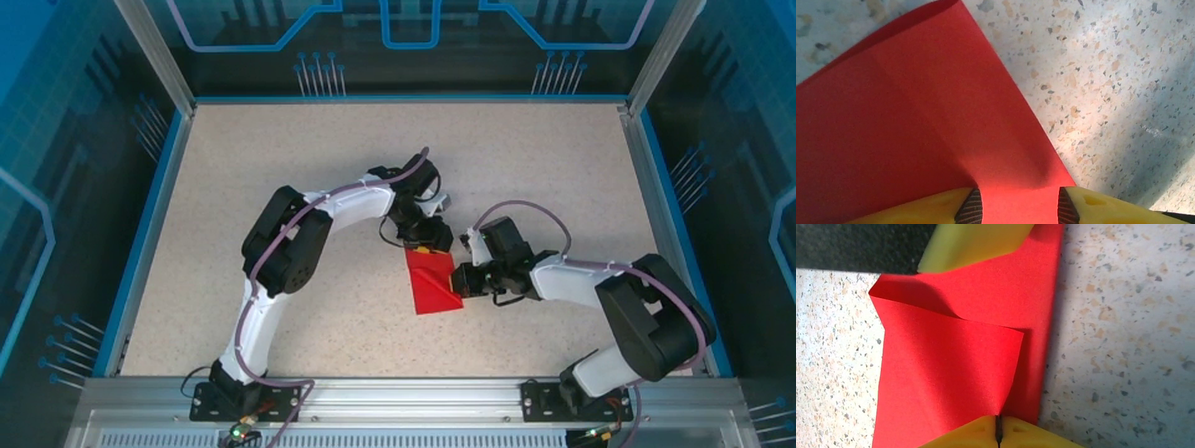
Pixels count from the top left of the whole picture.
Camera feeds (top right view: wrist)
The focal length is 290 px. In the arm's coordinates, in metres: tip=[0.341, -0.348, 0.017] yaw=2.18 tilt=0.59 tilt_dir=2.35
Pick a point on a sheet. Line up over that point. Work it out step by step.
Sheet: at (910, 124)
Spot straight below the gripper: (1010, 192)
Error right in the picture ≈ -0.028 m
Error up in the picture ≈ 0.034 m
Picture right, in the arm's axes = (cos(yaw), sin(yaw)) = (cos(2.18), sin(2.18)) = (-0.572, 0.820)
Picture up, in the arm's axes = (-sin(yaw), cos(yaw)) = (-0.820, -0.572)
Move = error right × picture right + error up × picture up = -0.028 × (-0.572, 0.820) + 0.034 × (-0.820, -0.572) = (-0.012, -0.042) m
New position = tip + move = (0.341, -0.348) + (-0.012, -0.042) = (0.329, -0.390) m
Distance to move = √((-0.012)² + (-0.042)²) = 0.044 m
Lined up before the move (within 0.02 m)? 0.044 ≥ 0.02, so no
